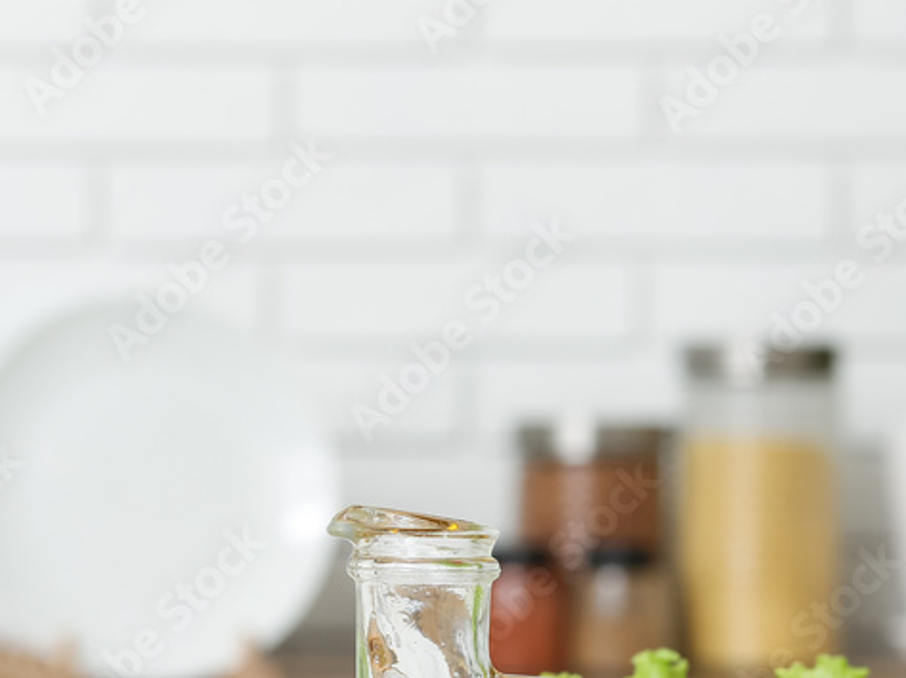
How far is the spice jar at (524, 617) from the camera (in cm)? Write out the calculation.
Edge pixels: (530, 546), (528, 674)
Real size ≈ 8.1 cm
Apparent size = √((530 − 528)² + (674 − 546)²) = 128 px
Focal length ≈ 4800 px
Depth = focal length × real size / apparent size = 4800 × 8.1 / 128 = 303.8 cm
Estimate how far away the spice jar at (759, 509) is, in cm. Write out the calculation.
Edge pixels: (759, 343), (759, 676)
Real size ≈ 21.3 cm
Apparent size = 676 − 343 = 333 px
Depth = focal length × real size / apparent size = 4800 × 21.3 / 333 = 307.0 cm
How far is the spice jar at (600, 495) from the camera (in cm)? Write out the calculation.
Edge pixels: (573, 420), (573, 570)
Real size ≈ 9.6 cm
Apparent size = 570 − 420 = 150 px
Depth = focal length × real size / apparent size = 4800 × 9.6 / 150 = 307.2 cm
